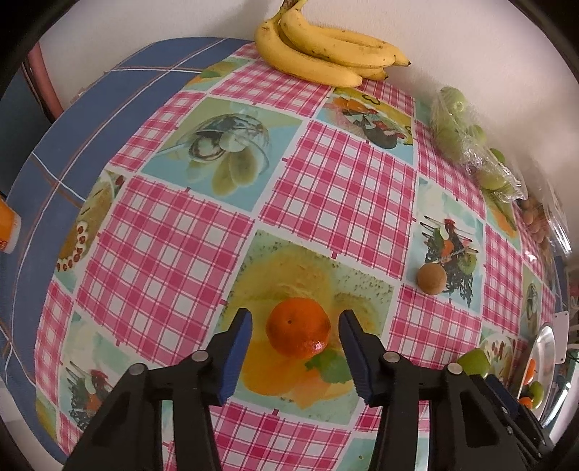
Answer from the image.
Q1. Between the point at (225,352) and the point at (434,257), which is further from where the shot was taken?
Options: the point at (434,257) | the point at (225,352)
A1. the point at (434,257)

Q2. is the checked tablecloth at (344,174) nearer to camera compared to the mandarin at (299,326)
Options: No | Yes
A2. No

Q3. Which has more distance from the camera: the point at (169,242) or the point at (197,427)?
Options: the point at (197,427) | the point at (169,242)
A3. the point at (169,242)

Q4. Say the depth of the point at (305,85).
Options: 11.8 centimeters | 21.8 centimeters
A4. 21.8 centimeters

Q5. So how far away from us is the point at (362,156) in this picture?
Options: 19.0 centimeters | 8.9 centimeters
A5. 19.0 centimeters

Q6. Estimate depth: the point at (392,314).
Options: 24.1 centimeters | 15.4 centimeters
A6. 15.4 centimeters

